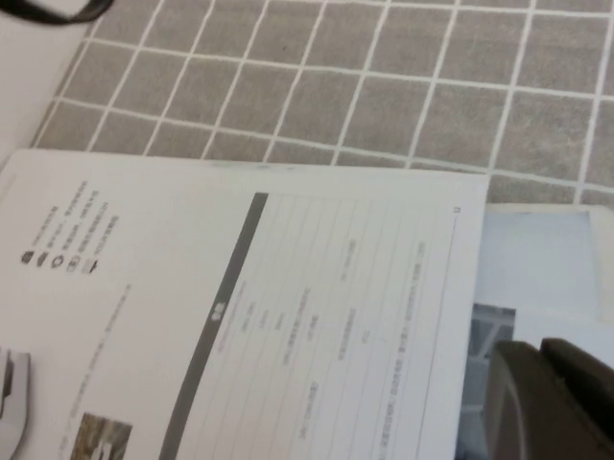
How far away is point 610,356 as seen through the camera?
0.864 ft

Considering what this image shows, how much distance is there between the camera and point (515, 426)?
0.090 m

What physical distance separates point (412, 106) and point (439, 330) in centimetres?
14.9

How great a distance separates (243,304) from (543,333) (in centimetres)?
14.6

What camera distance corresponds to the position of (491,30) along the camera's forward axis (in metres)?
0.361

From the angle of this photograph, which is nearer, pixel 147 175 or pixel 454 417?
pixel 454 417

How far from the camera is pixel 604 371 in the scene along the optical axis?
0.096 meters

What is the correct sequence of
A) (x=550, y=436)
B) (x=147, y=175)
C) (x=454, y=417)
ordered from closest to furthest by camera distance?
(x=550, y=436) < (x=454, y=417) < (x=147, y=175)

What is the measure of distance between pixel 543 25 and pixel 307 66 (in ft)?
0.485

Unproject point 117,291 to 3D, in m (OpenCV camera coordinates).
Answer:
(-0.104, 0.030, 0.326)

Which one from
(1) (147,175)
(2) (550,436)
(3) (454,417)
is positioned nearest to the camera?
(2) (550,436)

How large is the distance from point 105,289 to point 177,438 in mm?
101

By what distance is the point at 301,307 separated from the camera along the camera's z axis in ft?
0.965

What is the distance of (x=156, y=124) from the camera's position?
408 mm

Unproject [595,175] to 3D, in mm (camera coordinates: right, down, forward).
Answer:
(151, -32, 303)

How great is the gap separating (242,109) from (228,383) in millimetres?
194

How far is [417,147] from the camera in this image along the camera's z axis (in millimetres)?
341

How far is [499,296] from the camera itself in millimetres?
281

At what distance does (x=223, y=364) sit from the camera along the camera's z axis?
0.934ft

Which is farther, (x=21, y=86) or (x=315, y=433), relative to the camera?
(x=21, y=86)

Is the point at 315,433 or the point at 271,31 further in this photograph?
the point at 271,31

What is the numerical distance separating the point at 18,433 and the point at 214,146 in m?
0.203

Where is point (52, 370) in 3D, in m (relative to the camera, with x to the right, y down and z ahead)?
(-0.133, 0.070, 0.310)
